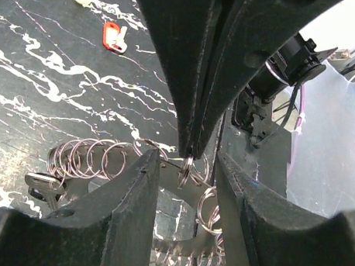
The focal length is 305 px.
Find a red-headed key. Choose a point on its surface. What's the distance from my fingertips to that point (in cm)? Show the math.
Where the fingertips would meet: at (186, 157), depth ≈ 14.9 cm
Red-headed key: at (114, 36), depth ≈ 41.7 cm
Ahead = object depth - fingertip depth = 41.7 - 14.9 = 26.8 cm
Right of the fingertips ≈ -10.3 cm
Down from the fingertips ≈ -13.3 cm
Straight-line distance = √(ahead² + right² + down²) = √(26.8² + (-10.3)² + (-13.3)²) = 31.6 cm
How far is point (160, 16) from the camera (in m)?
0.078
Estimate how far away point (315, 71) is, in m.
0.408
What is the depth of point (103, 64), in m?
0.389
